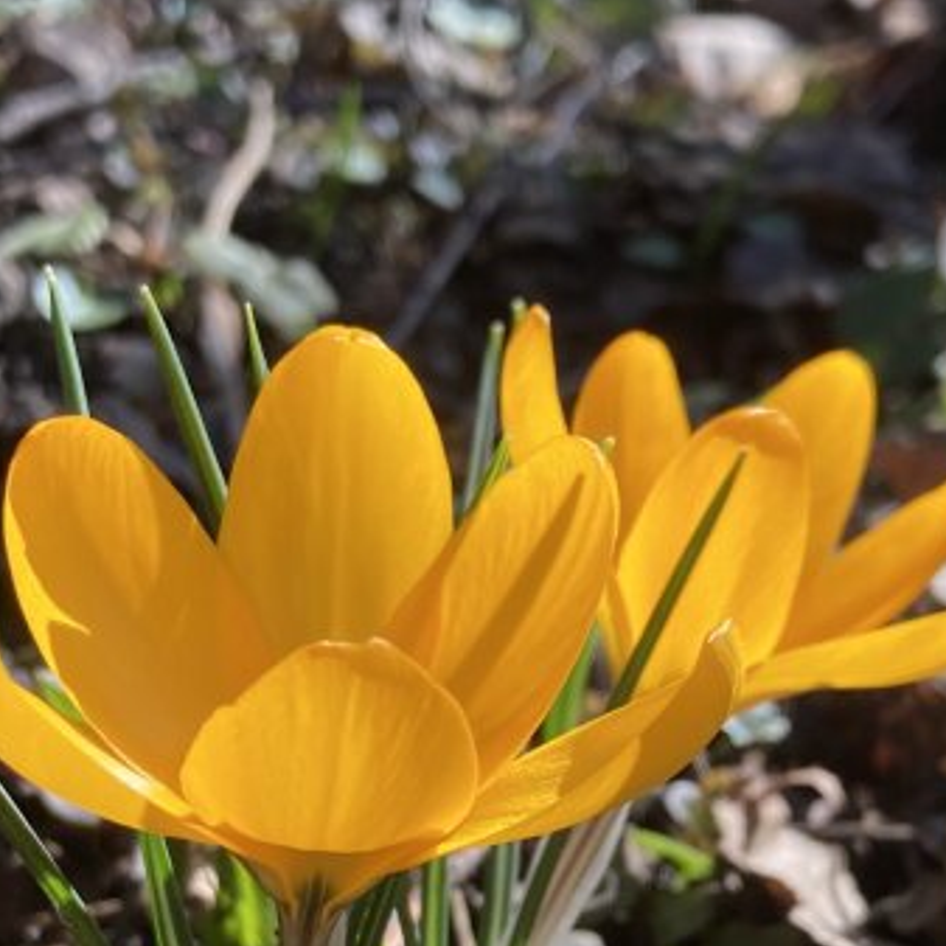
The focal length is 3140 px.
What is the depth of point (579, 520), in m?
0.217
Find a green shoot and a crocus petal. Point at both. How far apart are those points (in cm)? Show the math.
Green shoot: pixel (40, 871), depth ≈ 22.8 cm
Crocus petal: pixel (124, 590), depth ≈ 22.6 cm
Difference across the image ≈ 2.1 cm
Depth difference = 22.8 - 22.6 = 0.2 cm
Straight-line distance = √(difference across the image² + depth difference²) = √(2.1² + 0.2²) = 2.1 cm
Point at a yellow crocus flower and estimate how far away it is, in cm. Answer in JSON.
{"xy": [315, 638], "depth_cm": 23.2}
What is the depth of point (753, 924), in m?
0.314
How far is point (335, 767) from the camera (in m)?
0.206
